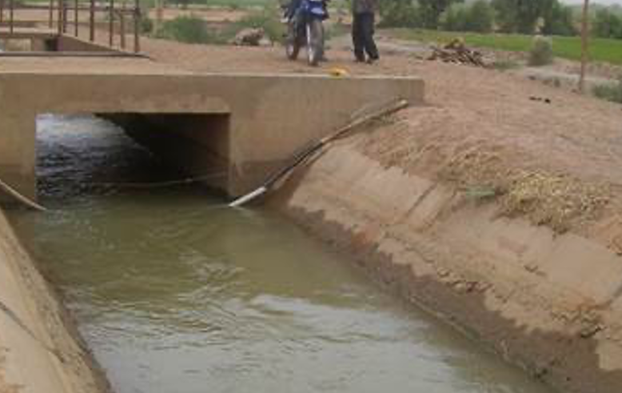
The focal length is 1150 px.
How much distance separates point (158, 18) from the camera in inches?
1440

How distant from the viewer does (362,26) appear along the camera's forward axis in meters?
20.1

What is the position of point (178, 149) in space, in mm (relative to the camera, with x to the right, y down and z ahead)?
(-2052, -732, 17901)

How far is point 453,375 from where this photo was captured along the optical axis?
28.7 ft

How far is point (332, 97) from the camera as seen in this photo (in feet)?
49.8

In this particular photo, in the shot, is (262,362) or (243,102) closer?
(262,362)

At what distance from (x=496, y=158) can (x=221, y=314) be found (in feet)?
11.3

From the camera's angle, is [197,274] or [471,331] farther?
[197,274]

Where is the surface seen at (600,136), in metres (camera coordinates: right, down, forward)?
(3.48, -0.72, 13.82)

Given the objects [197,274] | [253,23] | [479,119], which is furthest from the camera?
[253,23]

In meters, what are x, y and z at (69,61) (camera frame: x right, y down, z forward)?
(-3.92, -2.19, 18.72)

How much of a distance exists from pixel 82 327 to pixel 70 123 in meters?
15.3

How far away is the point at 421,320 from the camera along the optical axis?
1015 cm

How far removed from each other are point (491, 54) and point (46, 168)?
22844mm

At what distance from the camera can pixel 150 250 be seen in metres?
12.5

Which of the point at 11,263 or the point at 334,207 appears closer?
the point at 11,263

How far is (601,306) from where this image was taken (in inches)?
336

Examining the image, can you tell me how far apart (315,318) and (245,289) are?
116cm

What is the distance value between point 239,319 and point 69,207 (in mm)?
5325

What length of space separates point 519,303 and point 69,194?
8010mm

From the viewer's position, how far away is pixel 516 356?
29.3ft

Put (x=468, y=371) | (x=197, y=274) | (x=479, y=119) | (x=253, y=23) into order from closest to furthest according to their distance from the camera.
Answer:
(x=468, y=371), (x=197, y=274), (x=479, y=119), (x=253, y=23)

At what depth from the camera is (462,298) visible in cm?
1010
